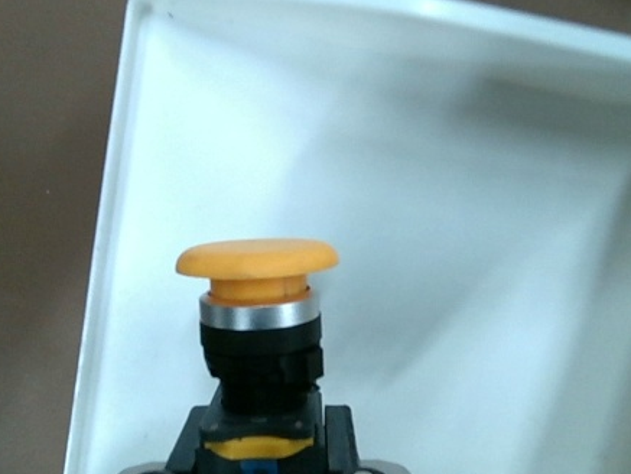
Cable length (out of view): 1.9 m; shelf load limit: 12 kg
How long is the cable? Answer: 1.9 m
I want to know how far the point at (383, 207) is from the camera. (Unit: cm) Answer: 19.1 centimetres
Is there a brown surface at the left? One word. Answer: Yes
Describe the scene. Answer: A yellow-orange mushroom-shaped push button with a silver collar and a black body is seen at the lower part of the view. Behind it is an otherwise empty-looking white tray or box with raised edges and soft shadows. A brown surface shows beyond the tray's edge.
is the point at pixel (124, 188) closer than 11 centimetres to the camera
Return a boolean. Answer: false
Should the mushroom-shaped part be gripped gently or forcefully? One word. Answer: Gently
